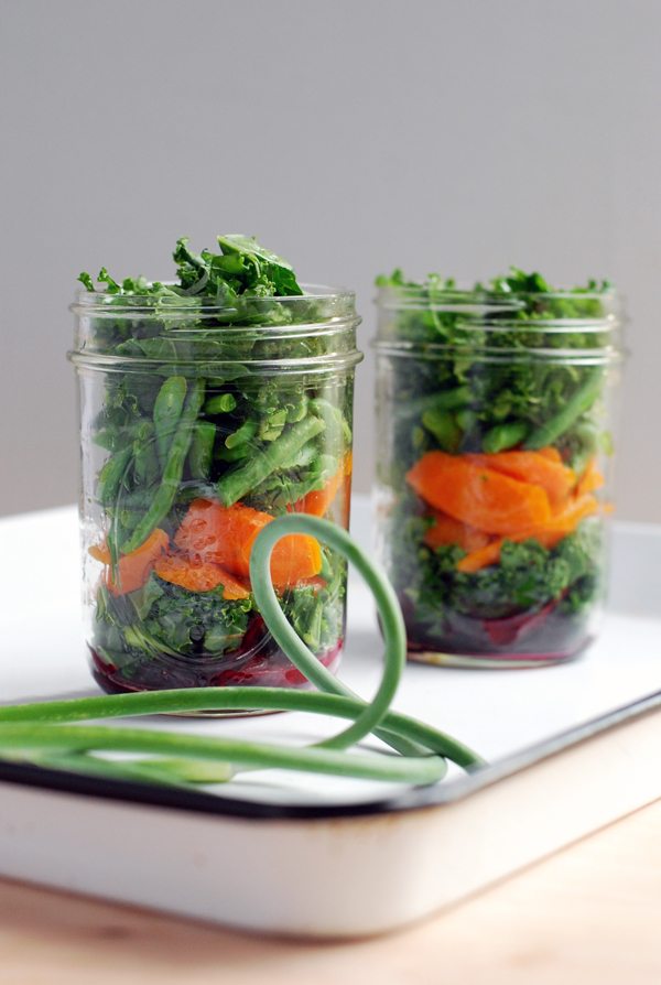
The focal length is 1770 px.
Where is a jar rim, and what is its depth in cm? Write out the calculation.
Pixel: (199, 301)
Opposite edges: (69, 305), (354, 296)
Span in the image = sqrt((354 - 69)**2 + (305 - 296)**2) = 285 px
Actual span ~ 8.5 cm
Distance = focal length * actual span / span in the image = 1770 * 8.5 / 285 = 52.8 cm
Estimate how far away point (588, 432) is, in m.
0.61
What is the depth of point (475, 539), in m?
0.61
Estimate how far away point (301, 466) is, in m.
0.53
